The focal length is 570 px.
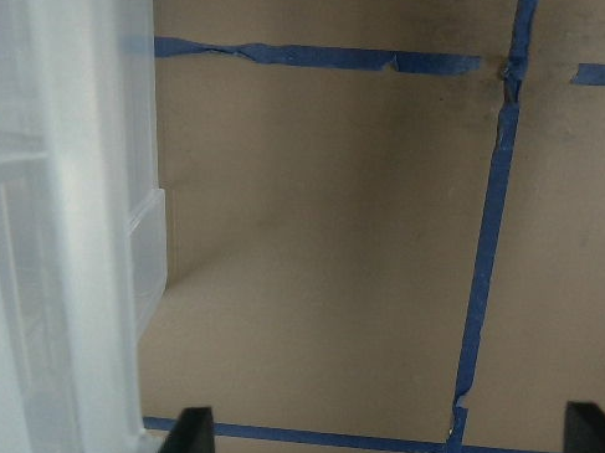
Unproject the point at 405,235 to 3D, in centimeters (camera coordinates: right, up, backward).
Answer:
(5.6, -0.5, -31.0)

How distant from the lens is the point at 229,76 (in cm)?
28.8

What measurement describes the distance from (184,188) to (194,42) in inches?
3.04

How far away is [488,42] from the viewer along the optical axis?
26.4 cm

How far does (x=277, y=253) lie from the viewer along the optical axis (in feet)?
1.066

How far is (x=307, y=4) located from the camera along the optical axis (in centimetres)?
26.9

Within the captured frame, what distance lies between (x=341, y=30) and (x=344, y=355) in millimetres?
187

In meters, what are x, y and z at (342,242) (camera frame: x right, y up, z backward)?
(0.022, -0.009, -0.317)

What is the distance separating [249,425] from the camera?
0.378 metres

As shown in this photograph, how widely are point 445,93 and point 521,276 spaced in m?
0.111

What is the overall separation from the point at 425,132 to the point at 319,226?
3.02 inches

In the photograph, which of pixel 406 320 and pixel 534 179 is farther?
pixel 406 320

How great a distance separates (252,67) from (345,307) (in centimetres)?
14.3

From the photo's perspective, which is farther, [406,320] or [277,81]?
[406,320]

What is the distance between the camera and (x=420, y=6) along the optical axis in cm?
26.3

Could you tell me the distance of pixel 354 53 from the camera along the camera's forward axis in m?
0.276

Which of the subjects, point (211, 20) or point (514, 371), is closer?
point (211, 20)

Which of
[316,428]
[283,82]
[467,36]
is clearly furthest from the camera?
[316,428]

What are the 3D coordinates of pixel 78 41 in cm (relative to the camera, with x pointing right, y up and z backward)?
(-8.0, 6.7, -21.1)

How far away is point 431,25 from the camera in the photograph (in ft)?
0.870

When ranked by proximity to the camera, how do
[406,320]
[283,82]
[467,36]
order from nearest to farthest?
[467,36]
[283,82]
[406,320]

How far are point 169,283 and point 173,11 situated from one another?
15.2 cm

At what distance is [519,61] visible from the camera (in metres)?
0.266
